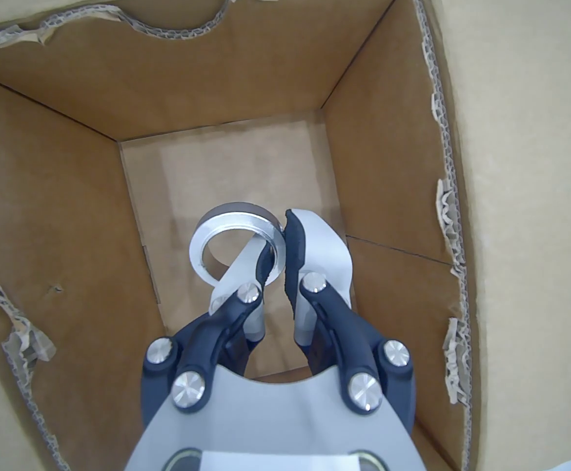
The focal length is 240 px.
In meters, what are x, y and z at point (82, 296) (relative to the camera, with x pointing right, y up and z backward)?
(-0.136, -0.041, -0.149)

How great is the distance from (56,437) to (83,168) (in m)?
0.17

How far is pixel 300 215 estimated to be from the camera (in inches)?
4.67

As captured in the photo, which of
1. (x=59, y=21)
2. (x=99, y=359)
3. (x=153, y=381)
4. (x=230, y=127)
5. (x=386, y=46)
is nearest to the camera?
(x=153, y=381)

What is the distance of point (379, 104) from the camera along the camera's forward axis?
0.15 meters

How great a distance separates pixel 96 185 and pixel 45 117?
58 millimetres

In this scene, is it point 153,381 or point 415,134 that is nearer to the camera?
point 153,381

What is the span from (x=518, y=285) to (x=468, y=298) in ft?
0.08

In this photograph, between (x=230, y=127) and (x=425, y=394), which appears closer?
(x=425, y=394)

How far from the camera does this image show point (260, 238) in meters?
0.12

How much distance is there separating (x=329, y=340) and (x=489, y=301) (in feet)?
0.32

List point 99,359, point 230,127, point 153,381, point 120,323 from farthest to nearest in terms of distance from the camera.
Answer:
1. point 230,127
2. point 120,323
3. point 99,359
4. point 153,381

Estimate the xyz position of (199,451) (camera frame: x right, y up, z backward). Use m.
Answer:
(-0.018, -0.045, -0.047)

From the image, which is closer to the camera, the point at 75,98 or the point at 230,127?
the point at 75,98

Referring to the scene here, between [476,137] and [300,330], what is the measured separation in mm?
120

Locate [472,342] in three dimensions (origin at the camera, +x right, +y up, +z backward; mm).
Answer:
(100, -58, -121)

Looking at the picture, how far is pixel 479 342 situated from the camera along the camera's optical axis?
0.388ft

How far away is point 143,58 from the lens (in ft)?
0.40

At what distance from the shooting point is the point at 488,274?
113 millimetres

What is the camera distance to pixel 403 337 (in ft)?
0.60

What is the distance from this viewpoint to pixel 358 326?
0.245ft

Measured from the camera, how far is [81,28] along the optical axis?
0.09 meters

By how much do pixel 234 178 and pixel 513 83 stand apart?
0.22 meters
